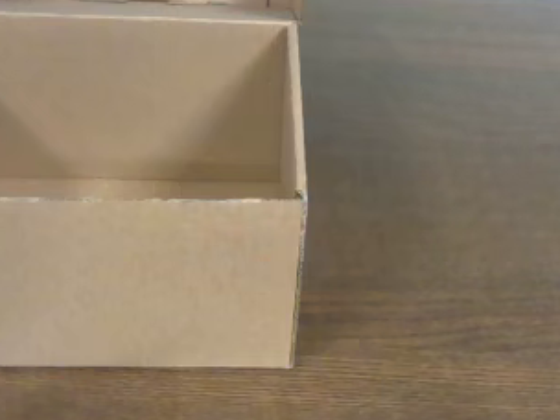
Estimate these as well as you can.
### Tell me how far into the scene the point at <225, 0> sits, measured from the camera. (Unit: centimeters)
43.2

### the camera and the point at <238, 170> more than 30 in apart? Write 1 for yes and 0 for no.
0

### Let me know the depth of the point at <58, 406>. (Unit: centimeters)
24.8

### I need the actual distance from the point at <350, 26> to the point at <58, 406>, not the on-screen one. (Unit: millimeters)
397

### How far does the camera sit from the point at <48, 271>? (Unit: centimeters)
22.0

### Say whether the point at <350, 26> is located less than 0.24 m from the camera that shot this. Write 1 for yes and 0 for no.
0

